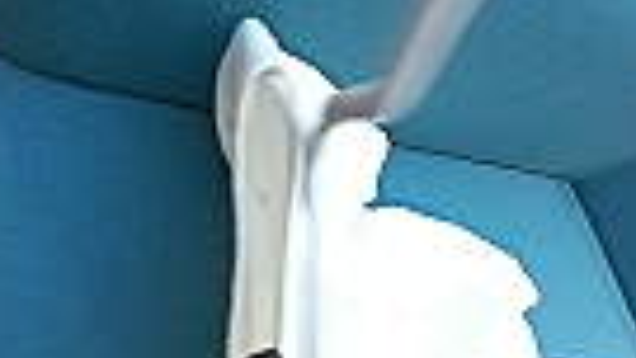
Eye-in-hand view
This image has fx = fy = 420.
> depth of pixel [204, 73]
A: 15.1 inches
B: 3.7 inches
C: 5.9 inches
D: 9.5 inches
A: 15.1 inches
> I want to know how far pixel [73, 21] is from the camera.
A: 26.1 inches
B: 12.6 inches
B: 12.6 inches
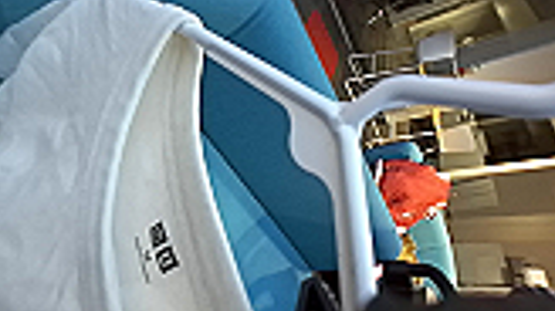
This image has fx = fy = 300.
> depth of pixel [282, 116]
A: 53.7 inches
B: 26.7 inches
B: 26.7 inches
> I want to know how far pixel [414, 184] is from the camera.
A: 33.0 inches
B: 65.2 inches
B: 65.2 inches
